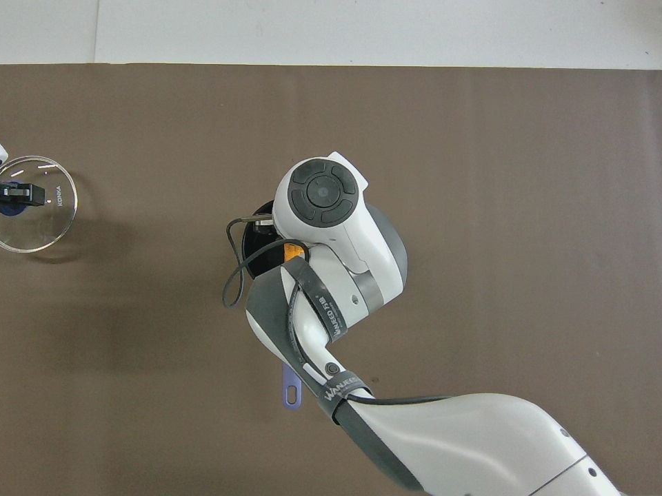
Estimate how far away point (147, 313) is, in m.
0.859
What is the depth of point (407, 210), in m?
0.893
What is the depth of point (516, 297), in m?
0.874
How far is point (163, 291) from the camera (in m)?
0.863
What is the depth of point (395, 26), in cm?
94.9
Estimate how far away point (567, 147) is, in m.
0.912
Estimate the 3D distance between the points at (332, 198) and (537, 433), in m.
0.260
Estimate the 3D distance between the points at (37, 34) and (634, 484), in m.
1.391
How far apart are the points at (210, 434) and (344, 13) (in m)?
0.854
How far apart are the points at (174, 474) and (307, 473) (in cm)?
23.2
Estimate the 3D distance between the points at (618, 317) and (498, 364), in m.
0.238
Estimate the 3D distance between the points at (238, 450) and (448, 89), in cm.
78.4
